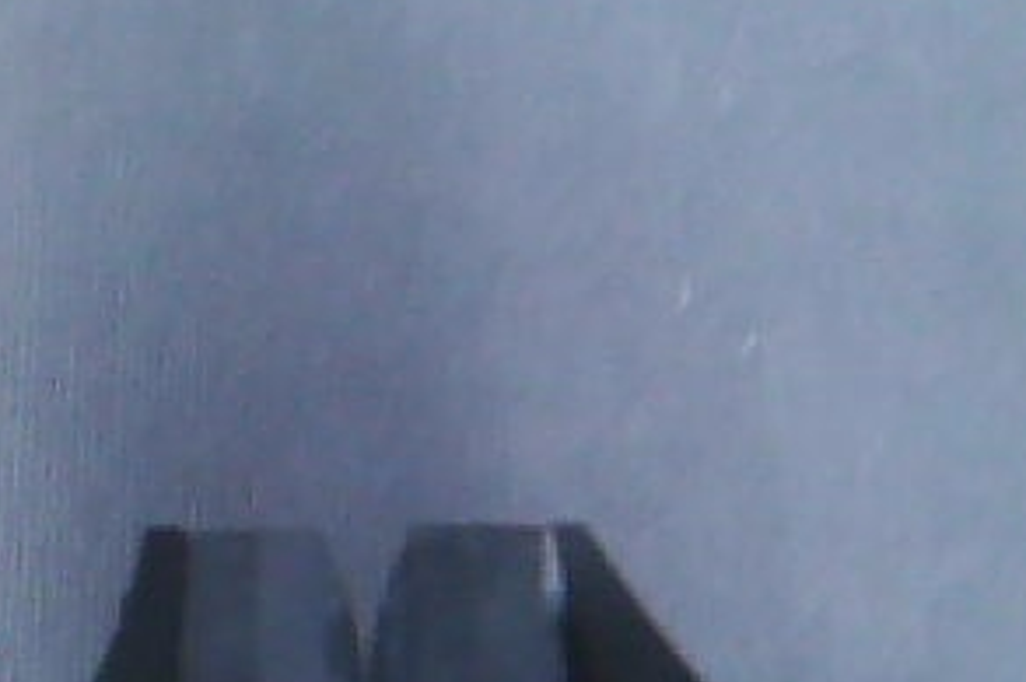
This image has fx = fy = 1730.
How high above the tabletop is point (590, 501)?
0.0 inches.
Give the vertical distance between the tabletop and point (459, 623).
9.5 inches.
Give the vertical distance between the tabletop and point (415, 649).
9.5 inches.
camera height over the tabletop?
13.5 inches.
